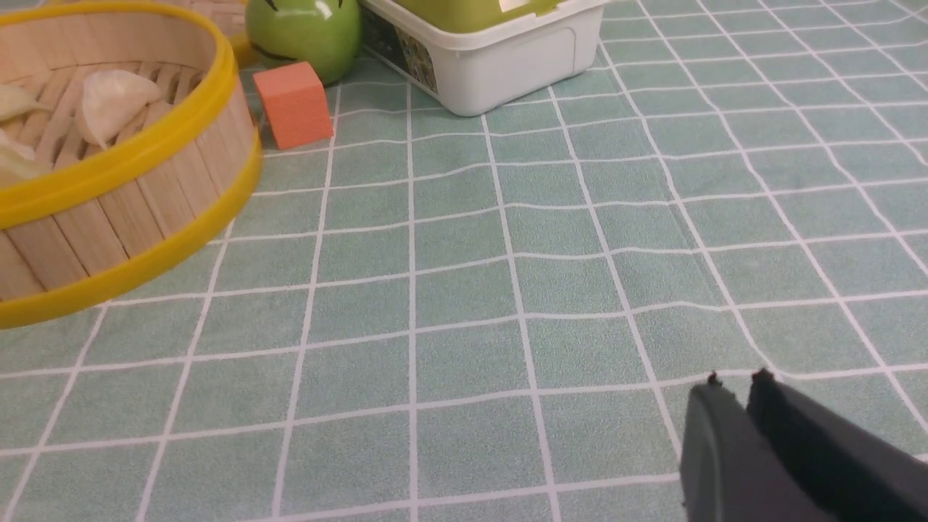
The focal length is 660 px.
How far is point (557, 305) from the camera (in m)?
0.293
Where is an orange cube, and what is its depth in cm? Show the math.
Position in the image: (293, 103)
Edge pixels: (284, 66), (304, 143)
Size in the image = √((304 - 284)² + (143 - 66)²) = 80 px
True size ≈ 4.5 cm
Distance from the camera = focal length × true size / size in the image = 660 × 4.5 / 80 = 37.1 cm
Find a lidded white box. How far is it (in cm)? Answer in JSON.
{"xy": [501, 61], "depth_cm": 39.0}
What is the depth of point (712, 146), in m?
0.381
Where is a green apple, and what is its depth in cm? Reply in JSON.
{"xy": [305, 33], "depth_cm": 40.3}
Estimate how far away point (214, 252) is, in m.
0.334
